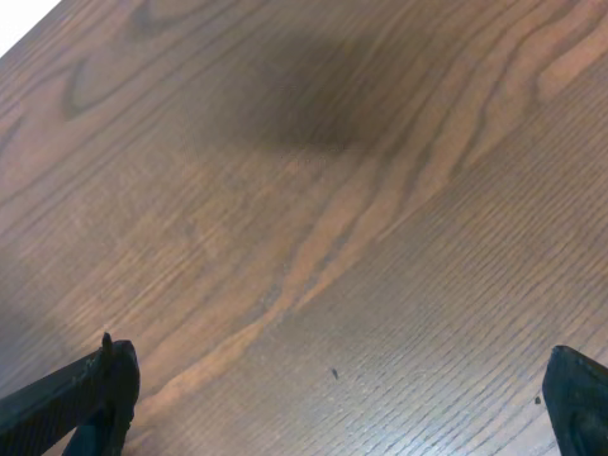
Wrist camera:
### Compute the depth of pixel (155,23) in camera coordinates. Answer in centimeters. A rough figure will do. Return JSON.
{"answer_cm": 35}

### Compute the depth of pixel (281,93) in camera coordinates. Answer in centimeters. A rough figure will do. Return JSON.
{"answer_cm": 31}

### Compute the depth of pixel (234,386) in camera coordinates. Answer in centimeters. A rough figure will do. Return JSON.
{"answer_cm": 30}

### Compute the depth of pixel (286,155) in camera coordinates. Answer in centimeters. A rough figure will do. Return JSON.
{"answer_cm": 31}

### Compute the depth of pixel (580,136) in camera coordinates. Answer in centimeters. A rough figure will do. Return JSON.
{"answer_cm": 25}

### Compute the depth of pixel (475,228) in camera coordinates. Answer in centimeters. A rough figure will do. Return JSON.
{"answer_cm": 26}

